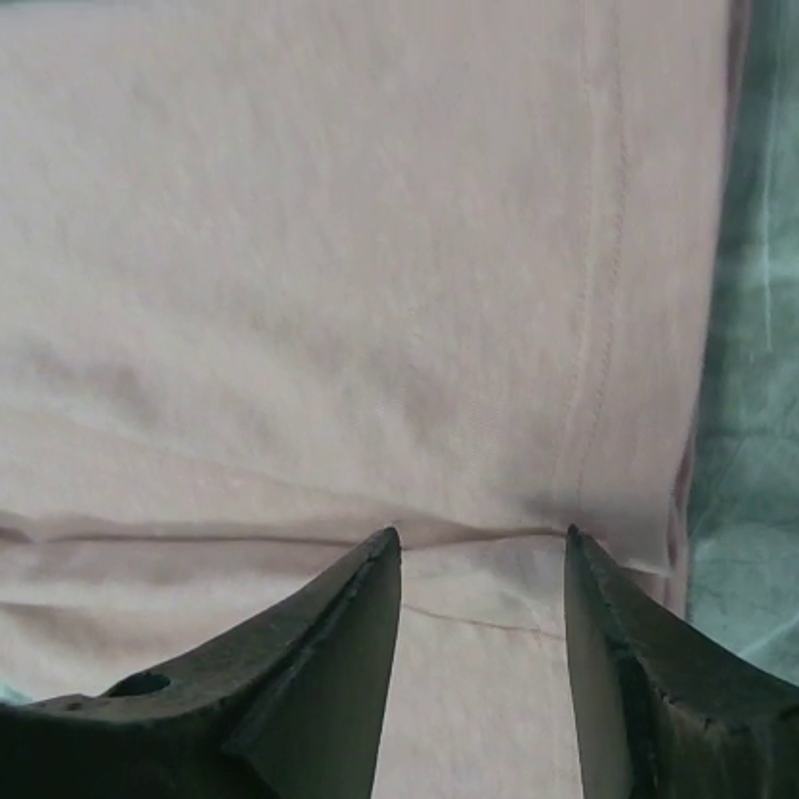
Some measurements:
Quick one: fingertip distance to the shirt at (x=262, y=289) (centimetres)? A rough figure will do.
Around 10 centimeters.
